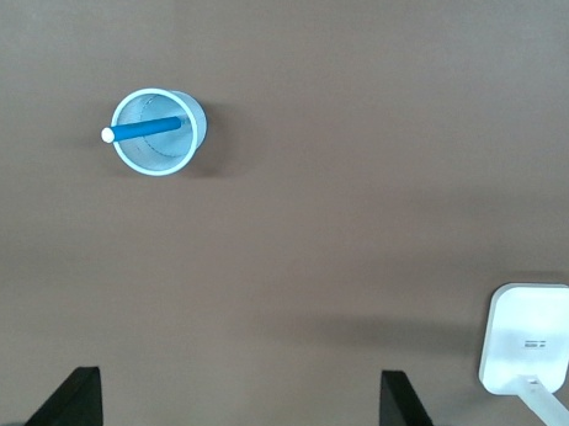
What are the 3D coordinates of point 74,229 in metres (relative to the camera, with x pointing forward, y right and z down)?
(0.618, -0.275, 0.022)

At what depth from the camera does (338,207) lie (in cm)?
62.2

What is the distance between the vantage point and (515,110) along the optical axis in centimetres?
59.5

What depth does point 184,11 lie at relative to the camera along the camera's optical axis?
0.550 meters

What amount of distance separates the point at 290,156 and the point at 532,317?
40.1cm

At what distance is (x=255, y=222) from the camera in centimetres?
62.4

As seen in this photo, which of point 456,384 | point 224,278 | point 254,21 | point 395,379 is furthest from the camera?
point 456,384

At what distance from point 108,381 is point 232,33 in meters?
0.508

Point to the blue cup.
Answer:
(159,132)

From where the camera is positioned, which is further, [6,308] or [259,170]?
[6,308]

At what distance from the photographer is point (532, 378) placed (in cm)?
68.1

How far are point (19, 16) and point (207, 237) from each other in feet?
1.127

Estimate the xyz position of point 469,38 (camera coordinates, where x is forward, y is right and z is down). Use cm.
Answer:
(56.9, 22.2, -20.9)

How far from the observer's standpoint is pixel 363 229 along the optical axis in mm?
631

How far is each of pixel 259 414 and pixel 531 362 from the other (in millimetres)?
398

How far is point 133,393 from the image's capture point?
0.689 metres

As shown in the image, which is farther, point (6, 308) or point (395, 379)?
point (6, 308)

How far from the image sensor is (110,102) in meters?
0.575
